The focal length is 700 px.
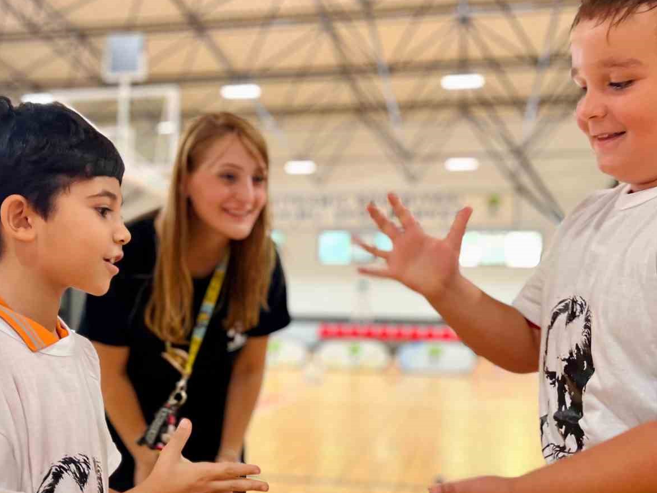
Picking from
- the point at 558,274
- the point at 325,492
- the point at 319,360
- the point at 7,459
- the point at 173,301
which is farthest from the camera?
the point at 319,360

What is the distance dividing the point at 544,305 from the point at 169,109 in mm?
10604

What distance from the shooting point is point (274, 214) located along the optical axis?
562 inches

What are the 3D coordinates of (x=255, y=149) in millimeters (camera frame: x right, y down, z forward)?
(-189, -248, 1809)

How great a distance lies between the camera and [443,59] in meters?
12.7

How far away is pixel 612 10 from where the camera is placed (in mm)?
923

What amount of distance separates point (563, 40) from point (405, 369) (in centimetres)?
662

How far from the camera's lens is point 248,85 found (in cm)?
1225

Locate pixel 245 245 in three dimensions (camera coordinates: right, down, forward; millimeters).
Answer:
(-218, -2, 1844)

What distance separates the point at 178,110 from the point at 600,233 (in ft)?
45.4

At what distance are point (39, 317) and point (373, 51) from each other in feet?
38.8

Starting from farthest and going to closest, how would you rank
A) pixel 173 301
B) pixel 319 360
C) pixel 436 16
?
pixel 319 360 > pixel 436 16 > pixel 173 301

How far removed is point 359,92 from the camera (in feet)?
44.6

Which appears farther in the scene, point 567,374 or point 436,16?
point 436,16

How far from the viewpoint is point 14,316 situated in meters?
0.98

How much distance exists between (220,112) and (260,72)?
38.5 feet

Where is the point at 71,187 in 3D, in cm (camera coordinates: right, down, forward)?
(-37, -9, 102)

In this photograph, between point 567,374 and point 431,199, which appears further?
point 431,199

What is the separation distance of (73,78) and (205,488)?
14.4 metres

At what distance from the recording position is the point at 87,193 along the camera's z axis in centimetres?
104

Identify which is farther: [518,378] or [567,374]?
[518,378]

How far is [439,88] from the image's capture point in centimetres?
1411

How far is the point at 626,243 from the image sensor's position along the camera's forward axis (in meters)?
0.95
